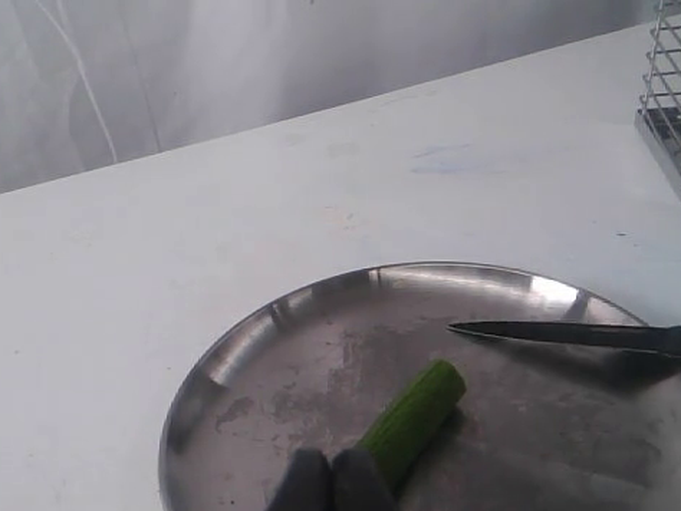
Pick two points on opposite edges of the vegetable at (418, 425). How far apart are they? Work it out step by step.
Real span: about 2.6 cm
Edge pixels: (391, 404), (434, 437)
Span in the image = sqrt((434 - 391)^2 + (437 - 404)^2) = 54 px
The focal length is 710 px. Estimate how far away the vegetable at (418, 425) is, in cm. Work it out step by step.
Distance = focal length * real span / span in the image = 710 * 2.6 / 54 = 34.2 cm
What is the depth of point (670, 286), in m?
0.42
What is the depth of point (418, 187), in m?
0.57
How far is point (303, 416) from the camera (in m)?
0.36
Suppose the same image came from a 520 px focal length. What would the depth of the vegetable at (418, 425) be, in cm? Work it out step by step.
Distance = focal length * real span / span in the image = 520 * 2.6 / 54 = 25.0 cm
